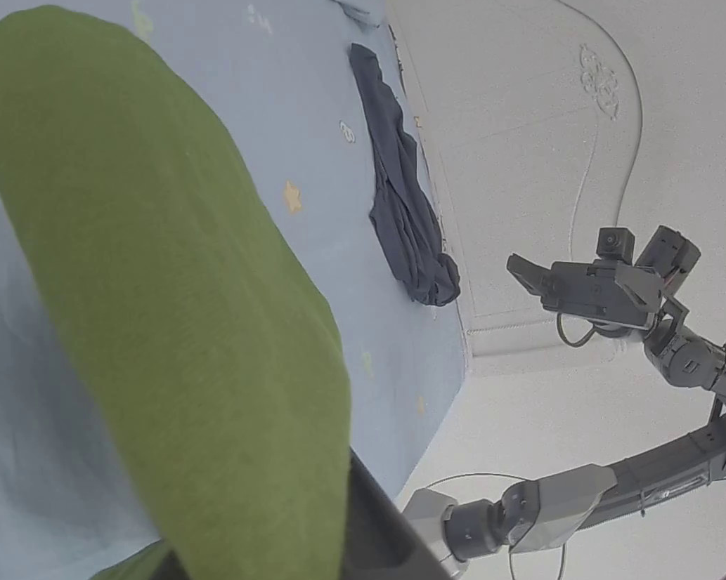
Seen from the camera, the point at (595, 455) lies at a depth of 93 cm.
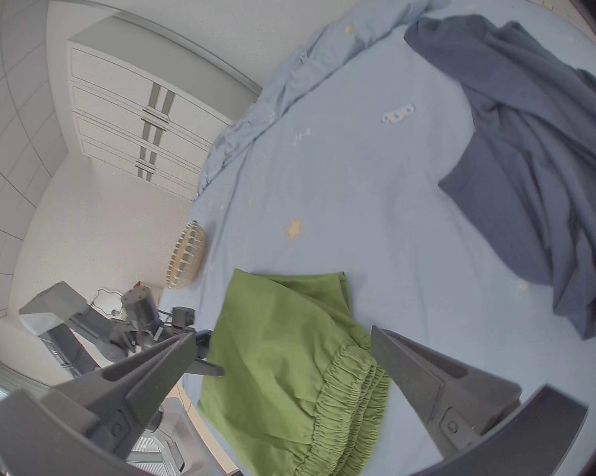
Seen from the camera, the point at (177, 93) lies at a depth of 95 cm.
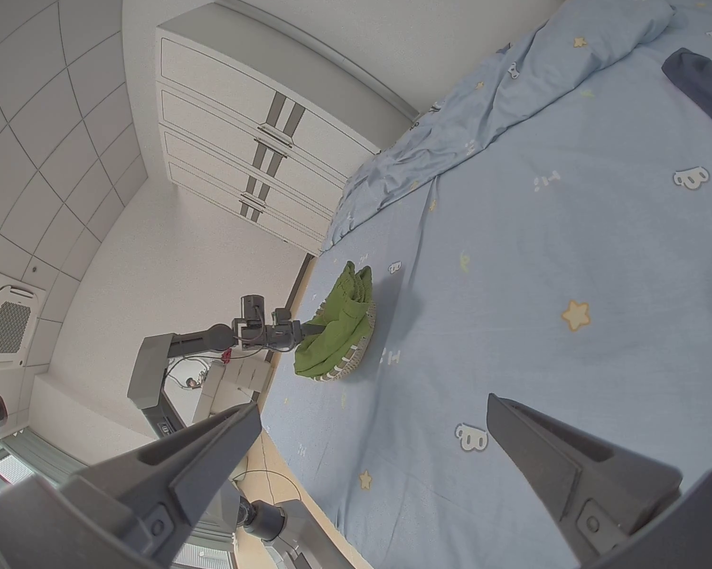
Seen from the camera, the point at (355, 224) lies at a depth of 105 cm.
